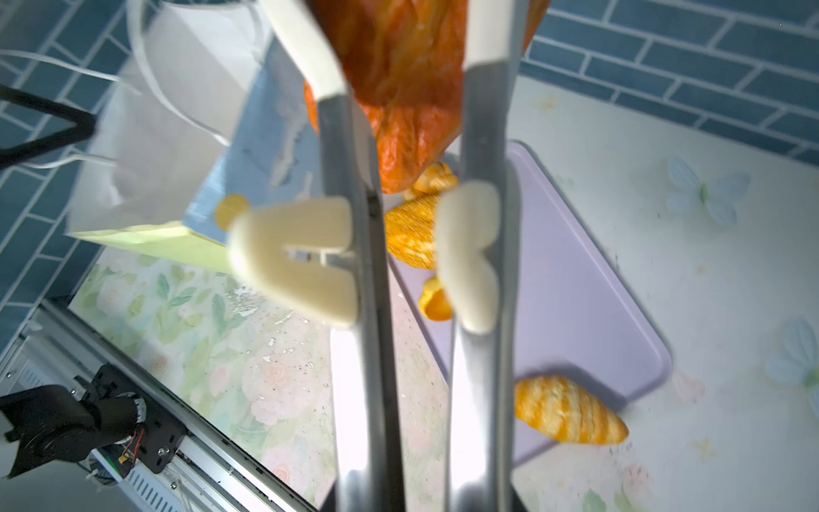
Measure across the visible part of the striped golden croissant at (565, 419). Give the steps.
True size ≈ 6.6 cm
Endpoints: (554, 438), (584, 389)
Apparent size = sqrt((584 - 554)^2 + (438 - 389)^2) = 57 px
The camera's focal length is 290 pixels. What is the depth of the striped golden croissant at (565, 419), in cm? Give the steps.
Depth = focal length * true size / apparent size = 290 * 6.6 / 57 = 33.6 cm
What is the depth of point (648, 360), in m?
0.377
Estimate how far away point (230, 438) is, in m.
0.445
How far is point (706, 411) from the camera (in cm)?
36.0
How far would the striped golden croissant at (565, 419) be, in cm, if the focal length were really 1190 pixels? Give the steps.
Depth = focal length * true size / apparent size = 1190 * 6.6 / 57 = 137.8 cm
